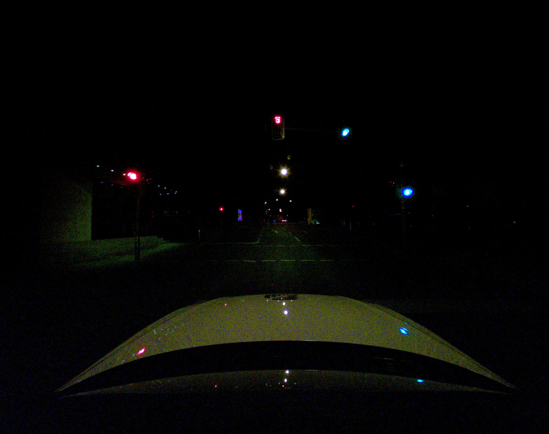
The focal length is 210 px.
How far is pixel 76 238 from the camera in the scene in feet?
22.3

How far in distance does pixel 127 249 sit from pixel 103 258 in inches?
53.5

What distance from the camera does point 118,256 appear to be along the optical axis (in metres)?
8.03

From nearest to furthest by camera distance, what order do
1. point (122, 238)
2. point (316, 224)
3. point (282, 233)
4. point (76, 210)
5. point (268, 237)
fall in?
point (76, 210), point (122, 238), point (268, 237), point (282, 233), point (316, 224)

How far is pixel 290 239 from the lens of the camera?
14633 millimetres

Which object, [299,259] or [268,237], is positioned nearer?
[299,259]

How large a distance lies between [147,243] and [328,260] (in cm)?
891

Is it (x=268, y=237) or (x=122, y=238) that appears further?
(x=268, y=237)

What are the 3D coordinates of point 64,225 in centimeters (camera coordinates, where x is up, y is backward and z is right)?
(-31, -645, -670)

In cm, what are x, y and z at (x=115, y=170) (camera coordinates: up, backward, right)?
(155, -710, -564)

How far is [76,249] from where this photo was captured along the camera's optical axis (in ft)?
22.3

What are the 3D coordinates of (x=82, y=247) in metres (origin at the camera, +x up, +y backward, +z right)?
(-1.07, -6.98, -6.66)

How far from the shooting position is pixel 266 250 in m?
9.61

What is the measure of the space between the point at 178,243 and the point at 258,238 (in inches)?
219

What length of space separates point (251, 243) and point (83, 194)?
7.79 metres

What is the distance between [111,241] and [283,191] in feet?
139

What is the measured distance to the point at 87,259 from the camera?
7163 mm

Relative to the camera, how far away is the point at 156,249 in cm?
979

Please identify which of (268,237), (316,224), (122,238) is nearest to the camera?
(122,238)

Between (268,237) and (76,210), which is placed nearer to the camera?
(76,210)

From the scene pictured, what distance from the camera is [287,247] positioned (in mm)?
10616

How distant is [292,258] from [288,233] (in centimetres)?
1181

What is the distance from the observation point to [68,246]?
6539 millimetres
